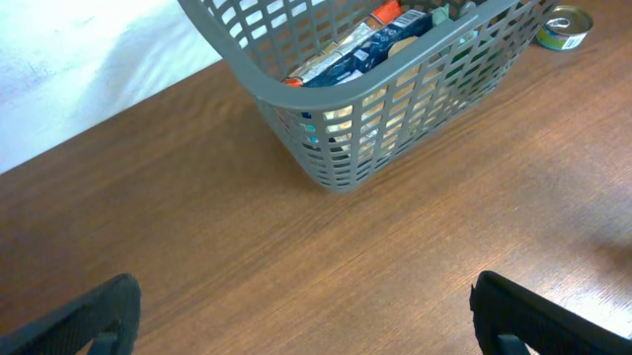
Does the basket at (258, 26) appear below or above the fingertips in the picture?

above

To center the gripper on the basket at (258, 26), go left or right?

left

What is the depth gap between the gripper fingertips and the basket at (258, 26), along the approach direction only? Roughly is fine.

0.43 m

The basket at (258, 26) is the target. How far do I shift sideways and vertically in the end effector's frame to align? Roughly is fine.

left 0.08 m; up 0.07 m

